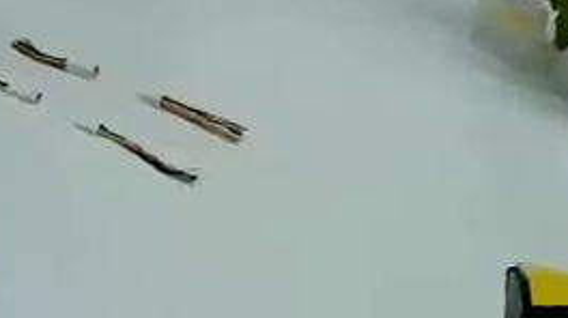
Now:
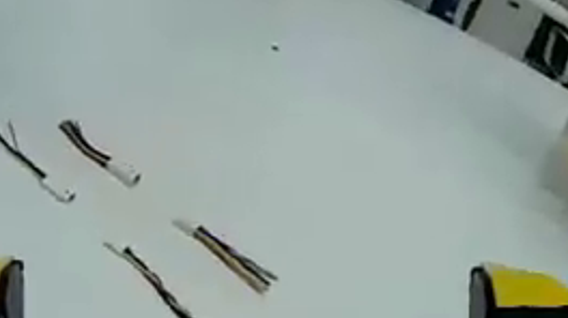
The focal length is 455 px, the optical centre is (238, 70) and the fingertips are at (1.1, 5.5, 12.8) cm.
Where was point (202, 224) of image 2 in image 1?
[165, 94]
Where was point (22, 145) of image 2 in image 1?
out of view
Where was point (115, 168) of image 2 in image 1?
[73, 67]
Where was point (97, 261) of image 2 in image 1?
[73, 141]
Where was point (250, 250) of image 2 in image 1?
[215, 110]
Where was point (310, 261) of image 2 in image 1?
[273, 112]
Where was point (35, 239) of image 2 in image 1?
[8, 139]
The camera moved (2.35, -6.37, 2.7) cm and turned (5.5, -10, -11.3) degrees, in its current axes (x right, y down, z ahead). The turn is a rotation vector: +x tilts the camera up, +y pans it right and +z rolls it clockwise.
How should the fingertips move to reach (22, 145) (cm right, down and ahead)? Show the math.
In image 1: out of view, so can't triangulate
Estimated depth ≈ 32.6 cm
Right of the camera ≈ -17.0 cm
Down from the camera ≈ 5.9 cm
Offset = (right, down, depth) − fingertips = (-17.0, 5.9, 32.6) − (1.1, 5.5, 12.8) = (-18.1, 0.4, 19.8) cm
Between the fingers? no
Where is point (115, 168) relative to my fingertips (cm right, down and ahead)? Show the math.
In image 1: (73, 67)
Lens distortion: too large to triangulate
Estimated depth ≈ 33.7 cm
Right of the camera ≈ -9.6 cm
Down from the camera ≈ 7.6 cm
Offset = (right, down, depth) − fingertips = (-9.6, 7.6, 33.7) − (1.1, 5.5, 12.8) = (-10.7, 2.1, 20.9) cm
Between the fingers? no
